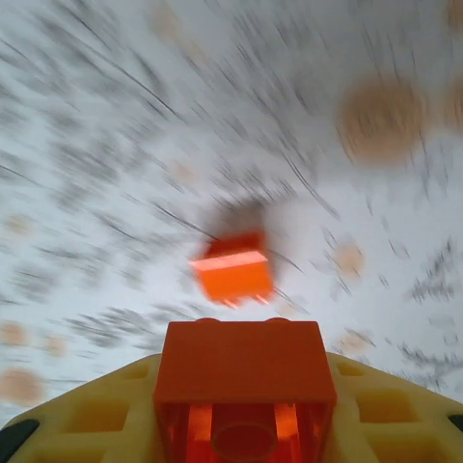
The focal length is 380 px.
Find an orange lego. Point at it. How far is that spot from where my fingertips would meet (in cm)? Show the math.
Where the fingertips would meet: at (242, 374), depth ≈ 9.3 cm
Orange lego: at (232, 404), depth ≈ 7.0 cm
Ahead = object depth − fingertip depth = 7.0 − 9.3 = -2.3 cm
Right of the fingertips ≈ -0.2 cm
Down from the fingertips ≈ -0.3 cm
Straight-line distance = √(ahead² + right² + down²) = √((-2.3)² + (-0.2)² + (-0.3)²) = 2.3 cm
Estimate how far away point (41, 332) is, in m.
0.221
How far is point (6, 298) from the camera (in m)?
0.218
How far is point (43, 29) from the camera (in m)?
0.175
